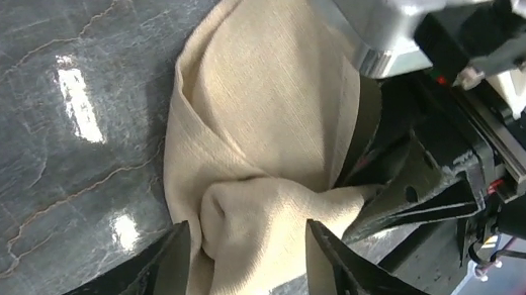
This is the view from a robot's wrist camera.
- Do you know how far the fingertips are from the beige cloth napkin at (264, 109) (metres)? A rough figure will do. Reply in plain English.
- The beige cloth napkin is located 0.07 m from the end effector's fingertips.
